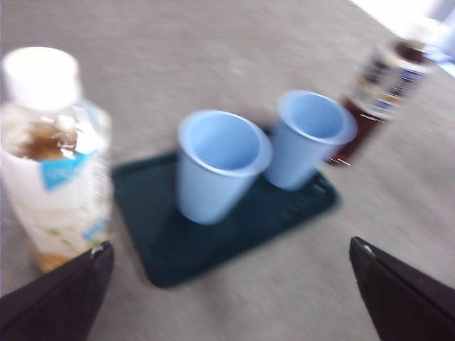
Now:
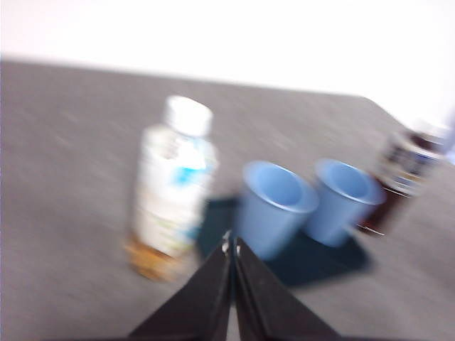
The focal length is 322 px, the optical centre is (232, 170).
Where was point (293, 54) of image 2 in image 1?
out of view
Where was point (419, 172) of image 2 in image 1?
[402, 93]
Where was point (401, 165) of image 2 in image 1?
[381, 86]
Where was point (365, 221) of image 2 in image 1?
[335, 154]
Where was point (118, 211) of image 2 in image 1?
hidden
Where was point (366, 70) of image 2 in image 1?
out of view
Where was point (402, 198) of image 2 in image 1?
[379, 124]
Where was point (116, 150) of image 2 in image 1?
hidden
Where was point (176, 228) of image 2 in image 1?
[83, 234]
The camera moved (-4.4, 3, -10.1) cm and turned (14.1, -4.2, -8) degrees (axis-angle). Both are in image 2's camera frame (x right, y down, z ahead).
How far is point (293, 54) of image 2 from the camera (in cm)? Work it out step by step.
Same point in image 1: out of view, so can't triangulate
Depth by eye ≈ 88.5 cm
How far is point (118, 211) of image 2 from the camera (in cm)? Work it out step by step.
Same point in image 1: hidden, so can't triangulate
Depth by eye ≈ 43.8 cm
